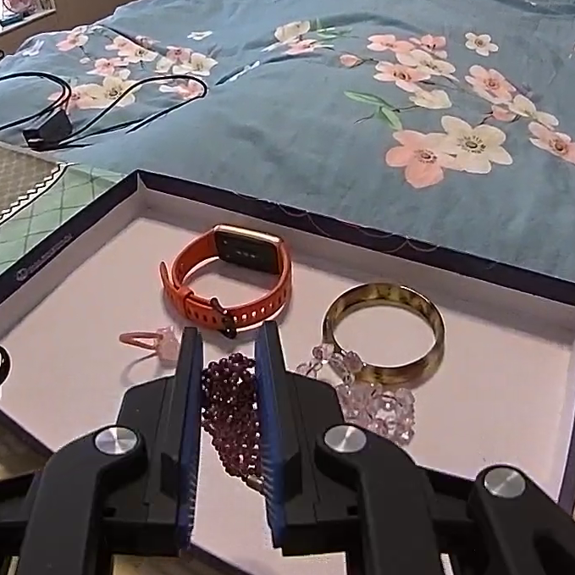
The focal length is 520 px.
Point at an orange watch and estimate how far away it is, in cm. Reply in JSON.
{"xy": [247, 249], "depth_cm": 29.4}
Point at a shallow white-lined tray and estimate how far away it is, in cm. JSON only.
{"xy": [511, 387], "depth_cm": 21.1}
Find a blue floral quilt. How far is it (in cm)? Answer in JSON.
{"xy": [511, 96], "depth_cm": 63.8}
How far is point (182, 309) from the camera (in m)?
0.27
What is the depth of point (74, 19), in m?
2.43
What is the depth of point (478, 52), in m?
0.73
